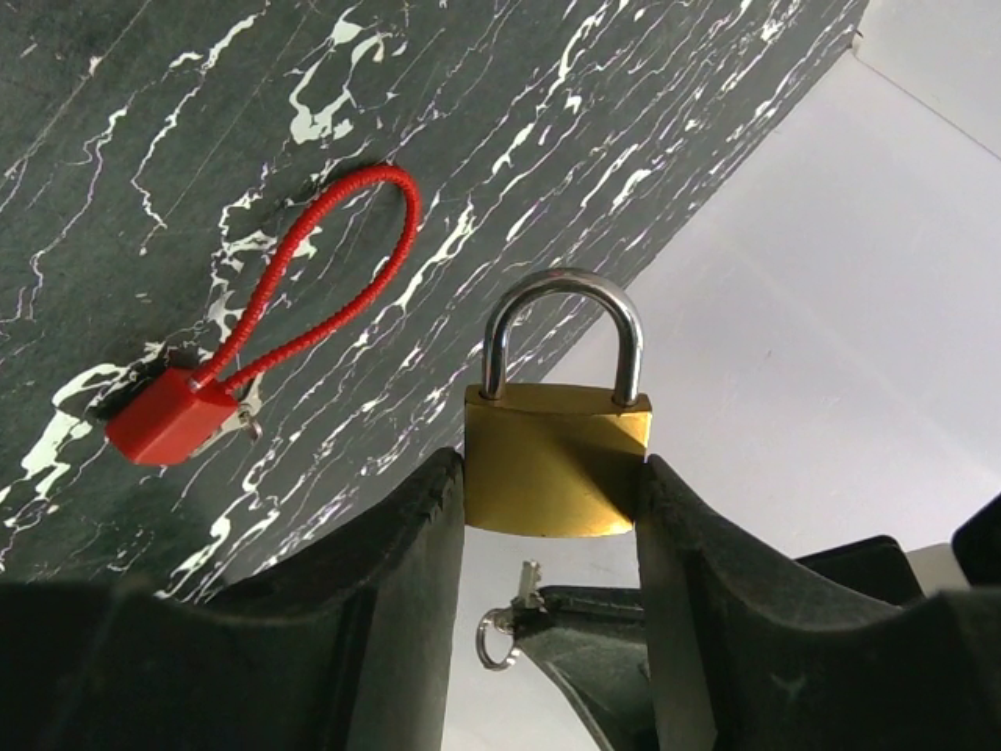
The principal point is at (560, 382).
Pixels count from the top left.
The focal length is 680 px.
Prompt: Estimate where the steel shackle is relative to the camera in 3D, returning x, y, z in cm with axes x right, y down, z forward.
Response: (0.0, -1.8, 12.1)

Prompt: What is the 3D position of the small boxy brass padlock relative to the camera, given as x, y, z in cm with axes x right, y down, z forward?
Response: (-0.1, 1.1, 13.3)

